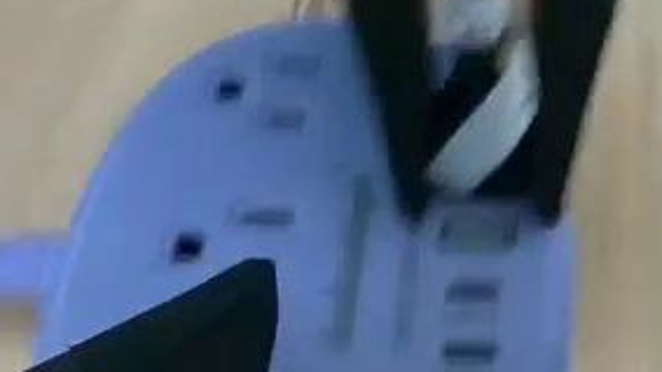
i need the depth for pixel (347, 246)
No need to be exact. 13 cm
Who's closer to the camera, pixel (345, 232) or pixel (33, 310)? pixel (345, 232)
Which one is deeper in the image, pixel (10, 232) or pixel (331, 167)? pixel (10, 232)
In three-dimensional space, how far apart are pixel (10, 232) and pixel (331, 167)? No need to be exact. 8 cm
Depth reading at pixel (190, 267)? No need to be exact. 13 cm
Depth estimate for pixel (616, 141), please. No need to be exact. 18 cm
